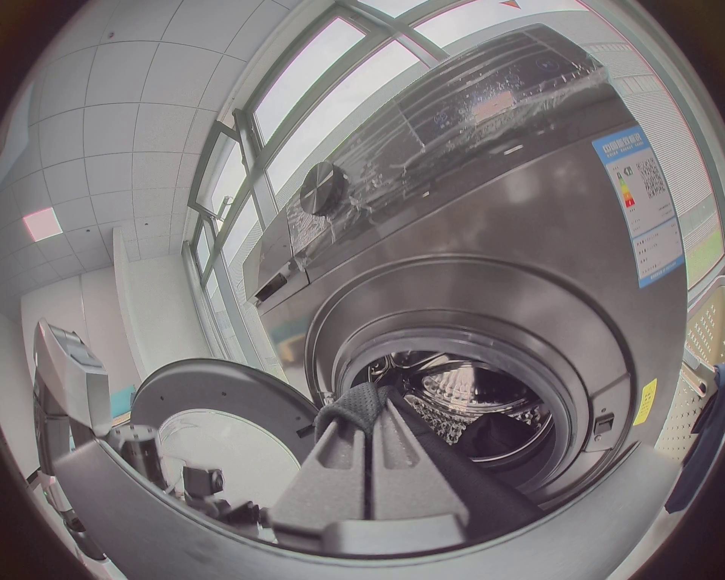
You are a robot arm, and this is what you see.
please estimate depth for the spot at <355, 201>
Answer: Close to 172 mm.
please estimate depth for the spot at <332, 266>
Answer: Close to 218 mm.
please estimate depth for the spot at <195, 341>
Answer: Close to 2680 mm.
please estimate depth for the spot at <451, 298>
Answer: Close to 161 mm.
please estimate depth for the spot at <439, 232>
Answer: Close to 147 mm.
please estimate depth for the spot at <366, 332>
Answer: Close to 226 mm.
